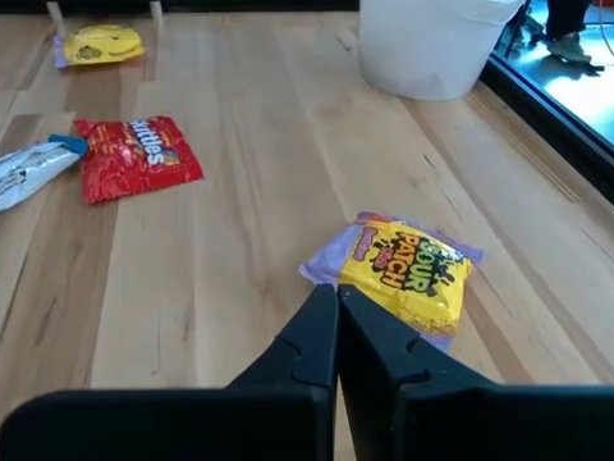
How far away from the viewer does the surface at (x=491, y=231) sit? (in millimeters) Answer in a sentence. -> From where the picture was taken, the surface at (x=491, y=231) is about 255 millimeters away.
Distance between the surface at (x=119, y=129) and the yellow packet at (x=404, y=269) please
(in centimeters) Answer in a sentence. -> The distance separating the surface at (x=119, y=129) and the yellow packet at (x=404, y=269) is roughly 21.3 centimeters.
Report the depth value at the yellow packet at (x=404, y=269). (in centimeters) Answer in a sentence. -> The depth of the yellow packet at (x=404, y=269) is 20.2 centimeters.
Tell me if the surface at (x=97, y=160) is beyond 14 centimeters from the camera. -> yes
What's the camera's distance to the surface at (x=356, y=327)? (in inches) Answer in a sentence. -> The depth of the surface at (x=356, y=327) is 3.2 inches.
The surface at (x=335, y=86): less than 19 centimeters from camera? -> no
